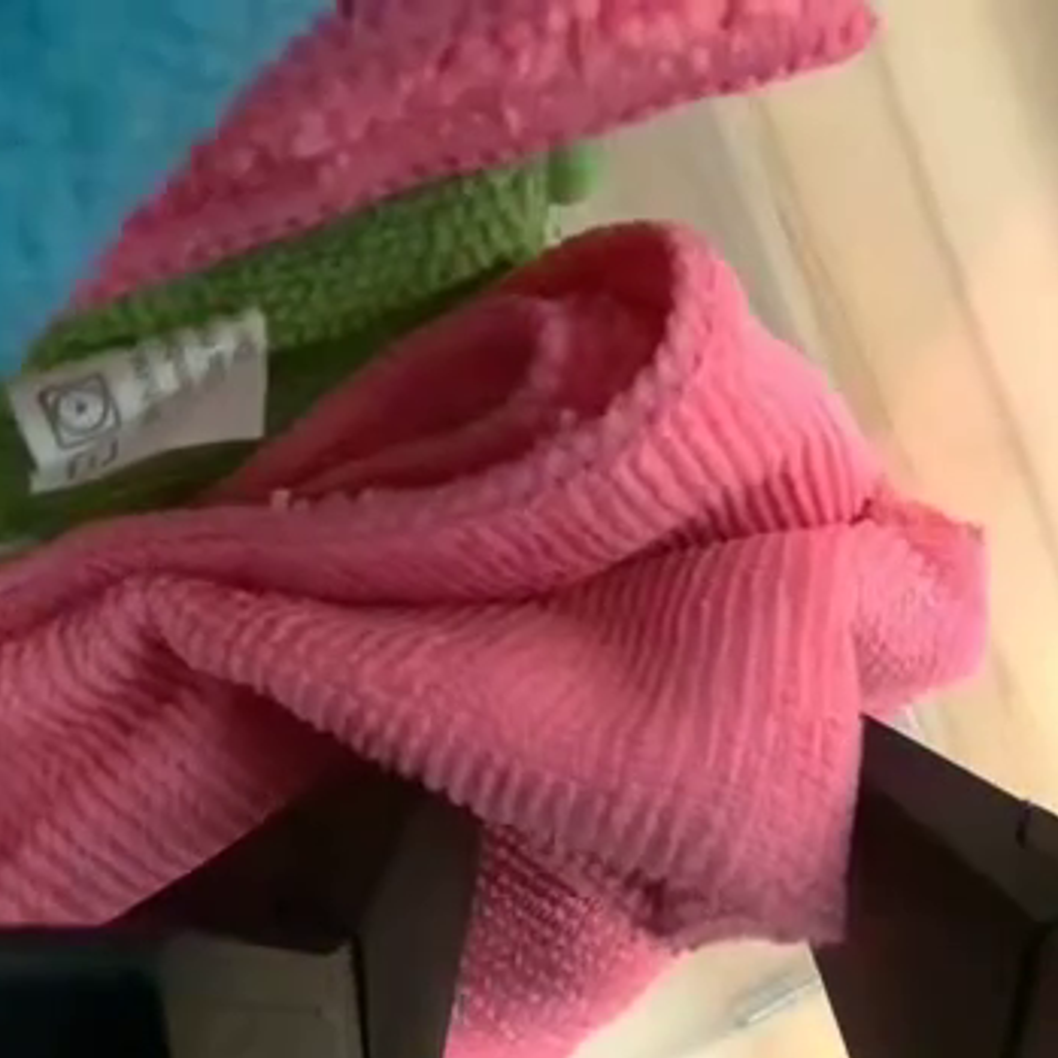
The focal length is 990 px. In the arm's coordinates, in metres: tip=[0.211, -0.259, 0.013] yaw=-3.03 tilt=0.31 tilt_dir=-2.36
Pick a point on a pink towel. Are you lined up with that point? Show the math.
Pink towel: pixel (492, 635)
Spot straight below the gripper: (644, 720)
Gap right in the image ≈ -0.020 m
Gap up in the image ≈ 0.015 m
Image right, in the arm's axes = (cos(yaw), sin(yaw)) = (cos(-3.03), sin(-3.03)) = (-0.994, -0.111)
Image up, in the arm's axes = (-sin(yaw), cos(yaw)) = (0.111, -0.994)
Move = gap right · image right + gap up · image up = -0.020 · (-0.994, -0.111) + 0.015 · (0.111, -0.994) = (0.022, -0.013) m
Goal = tip + move = (0.211, -0.259) + (0.022, -0.013) = (0.233, -0.272) m
Distance to move = √(0.022² + (-0.013)²) = 0.026 m
Lined up (within 0.02 m)? 0.026 ≥ 0.02, so no
